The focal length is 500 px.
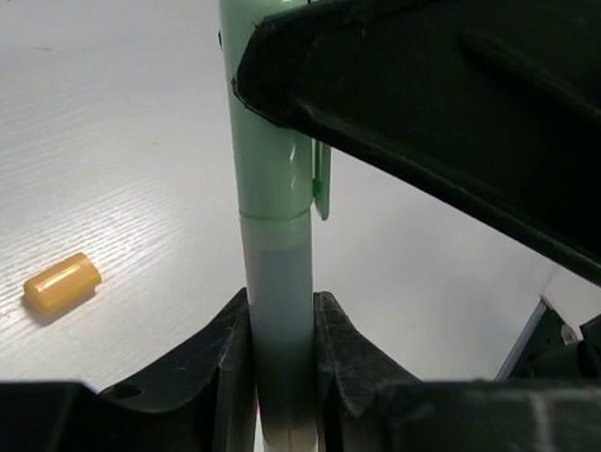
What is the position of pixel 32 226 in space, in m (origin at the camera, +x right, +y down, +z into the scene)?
(-0.172, 0.001, 0.319)

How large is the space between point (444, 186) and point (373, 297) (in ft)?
1.200

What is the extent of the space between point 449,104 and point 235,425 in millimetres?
60

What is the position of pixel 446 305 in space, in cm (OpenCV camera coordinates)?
(14.5, 7.9, 48.6)

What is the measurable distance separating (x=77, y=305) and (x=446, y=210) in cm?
40.1

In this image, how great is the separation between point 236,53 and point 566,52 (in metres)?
0.054

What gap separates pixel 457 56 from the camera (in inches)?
3.13

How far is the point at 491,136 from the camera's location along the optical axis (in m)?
0.084

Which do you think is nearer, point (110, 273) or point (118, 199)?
point (110, 273)

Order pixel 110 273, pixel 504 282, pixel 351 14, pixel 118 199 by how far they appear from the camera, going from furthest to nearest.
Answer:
pixel 504 282, pixel 118 199, pixel 110 273, pixel 351 14

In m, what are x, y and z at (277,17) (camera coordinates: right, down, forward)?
(-0.003, -0.031, 0.076)

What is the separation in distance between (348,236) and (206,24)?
252 mm

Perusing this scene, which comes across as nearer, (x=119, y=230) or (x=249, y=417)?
(x=249, y=417)

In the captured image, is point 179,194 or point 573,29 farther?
point 179,194

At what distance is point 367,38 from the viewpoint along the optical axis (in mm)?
77

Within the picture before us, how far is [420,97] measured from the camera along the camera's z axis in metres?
0.081

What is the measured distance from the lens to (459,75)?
0.264ft

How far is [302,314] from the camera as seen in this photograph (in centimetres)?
10.8

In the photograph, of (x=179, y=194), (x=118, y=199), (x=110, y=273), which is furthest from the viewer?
(x=179, y=194)

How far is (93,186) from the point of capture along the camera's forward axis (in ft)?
1.159

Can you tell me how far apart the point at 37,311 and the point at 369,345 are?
0.266m

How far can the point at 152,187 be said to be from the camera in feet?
1.239

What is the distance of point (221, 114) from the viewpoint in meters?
0.449
